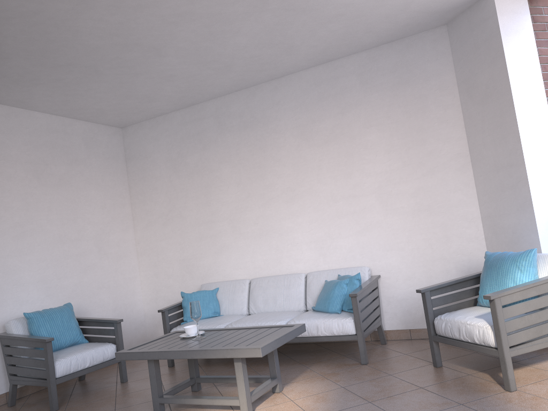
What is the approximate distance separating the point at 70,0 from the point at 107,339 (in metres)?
3.10

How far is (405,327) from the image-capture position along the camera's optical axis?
15.1ft

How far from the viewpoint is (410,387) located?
3.25 m

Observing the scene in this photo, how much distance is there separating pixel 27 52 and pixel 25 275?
2.22 meters

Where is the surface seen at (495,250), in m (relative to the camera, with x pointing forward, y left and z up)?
(4.19, -1.95, -0.40)

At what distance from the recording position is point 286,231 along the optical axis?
17.1 feet

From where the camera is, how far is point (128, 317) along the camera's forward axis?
5865mm

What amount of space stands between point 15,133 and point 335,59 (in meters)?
3.40

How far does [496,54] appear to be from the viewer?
3.93 meters

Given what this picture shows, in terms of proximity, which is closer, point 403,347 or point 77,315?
point 403,347

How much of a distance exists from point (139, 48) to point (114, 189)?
96.8 inches

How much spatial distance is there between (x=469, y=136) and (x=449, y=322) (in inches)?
71.3

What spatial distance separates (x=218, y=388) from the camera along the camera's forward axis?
390cm

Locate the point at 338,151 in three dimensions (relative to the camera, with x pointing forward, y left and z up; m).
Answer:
(4.93, -0.67, 0.56)

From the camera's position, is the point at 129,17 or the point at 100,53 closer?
the point at 129,17

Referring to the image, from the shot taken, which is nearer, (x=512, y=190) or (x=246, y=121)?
(x=512, y=190)

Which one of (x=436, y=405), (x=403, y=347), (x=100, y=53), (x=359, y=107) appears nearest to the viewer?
(x=436, y=405)

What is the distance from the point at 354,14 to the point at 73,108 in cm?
321

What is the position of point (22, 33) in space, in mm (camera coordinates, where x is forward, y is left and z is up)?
(3494, 1850, 1267)

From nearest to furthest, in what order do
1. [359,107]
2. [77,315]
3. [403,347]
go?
1. [403,347]
2. [359,107]
3. [77,315]

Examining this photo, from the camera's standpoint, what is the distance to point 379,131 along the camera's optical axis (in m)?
4.73

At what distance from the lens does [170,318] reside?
198 inches

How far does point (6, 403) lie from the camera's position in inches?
173
